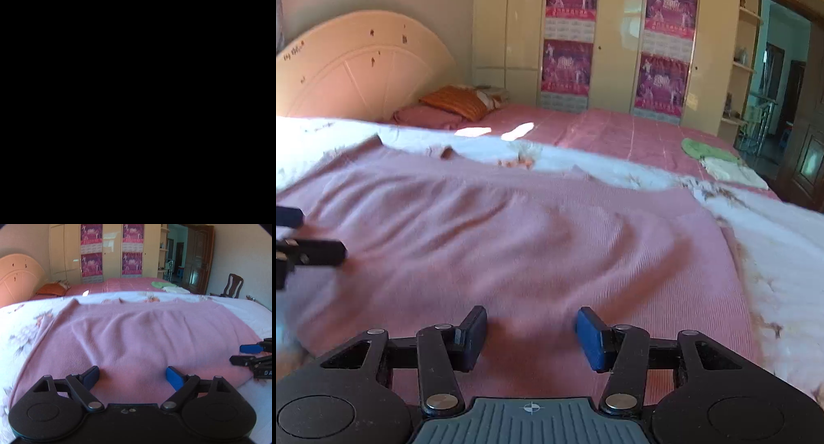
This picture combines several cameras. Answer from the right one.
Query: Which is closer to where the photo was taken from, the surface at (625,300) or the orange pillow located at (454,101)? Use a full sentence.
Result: Between the surface at (625,300) and the orange pillow located at (454,101), the one that comes first in depth is the surface at (625,300).
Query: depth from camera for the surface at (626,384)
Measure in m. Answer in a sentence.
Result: The distance from the camera to the surface at (626,384) comes out to 0.06 meters.
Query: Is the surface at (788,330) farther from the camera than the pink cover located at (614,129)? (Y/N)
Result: N
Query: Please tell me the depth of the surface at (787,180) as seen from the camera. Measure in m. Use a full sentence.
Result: Looking through the camera, the surface at (787,180) is about 2.50 meters away.
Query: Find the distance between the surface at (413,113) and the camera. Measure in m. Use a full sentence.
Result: The estimated depth of the surface at (413,113) from the camera is 1.49 meters.
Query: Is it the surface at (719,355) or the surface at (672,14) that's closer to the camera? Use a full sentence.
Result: Between the surface at (719,355) and the surface at (672,14), the one closer to the camera is the surface at (719,355).
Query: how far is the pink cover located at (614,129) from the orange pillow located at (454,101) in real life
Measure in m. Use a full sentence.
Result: The actual distance between the orange pillow located at (454,101) and the pink cover located at (614,129) is close to 0.90 meters.
